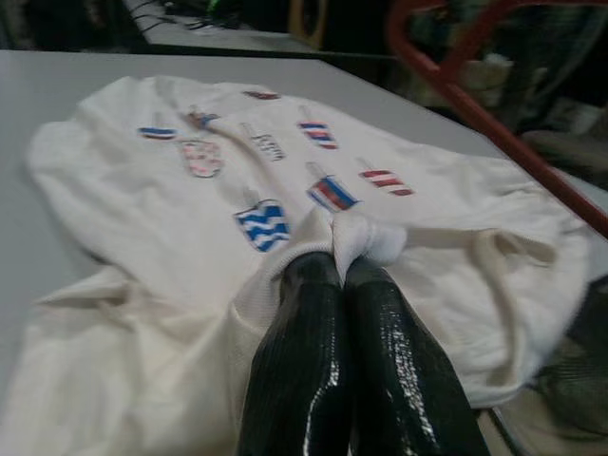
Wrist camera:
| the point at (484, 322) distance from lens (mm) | 230 |
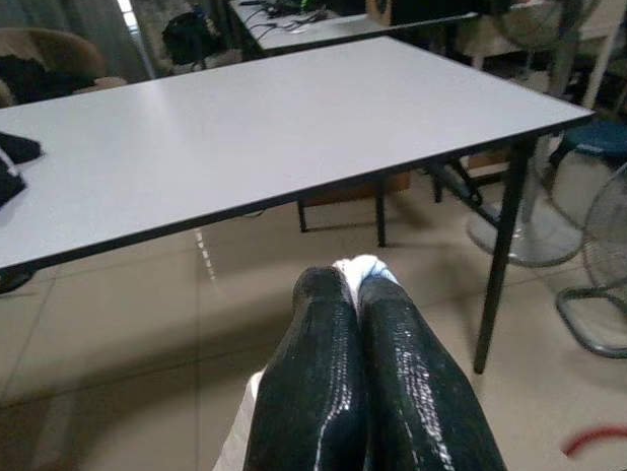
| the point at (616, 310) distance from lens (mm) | 1095 |
